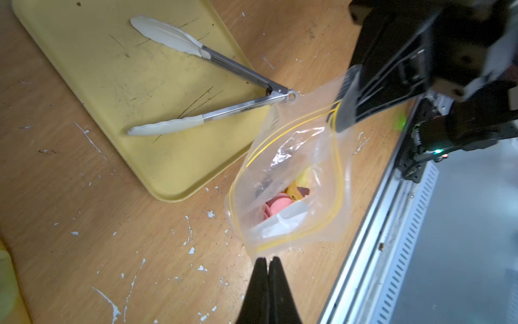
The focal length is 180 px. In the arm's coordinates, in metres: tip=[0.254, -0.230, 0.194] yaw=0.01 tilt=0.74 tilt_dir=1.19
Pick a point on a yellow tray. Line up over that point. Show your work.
Yellow tray: at (135, 82)
Going straight down, the gripper lands at: (223, 226)
Gap right in the image ≈ -0.128 m
Gap up in the image ≈ 0.184 m
Image right, in the arm's axes = (cos(yaw), sin(yaw)) = (cos(0.01), sin(0.01)) = (1.000, 0.010)
Image up, in the arm's axes = (-sin(yaw), cos(yaw)) = (-0.010, 1.000)
Move = gap right × image right + gap up × image up = -0.128 × (1.000, 0.010) + 0.184 × (-0.010, 1.000) = (-0.130, 0.183) m
New position = tip + move = (0.254, -0.230) + (-0.130, 0.183) = (0.124, -0.047) m
Length of the move = √((-0.130)² + 0.183²) = 0.224 m
Lined up before moving (within 0.02 m)? 0.224 ≥ 0.02, so no
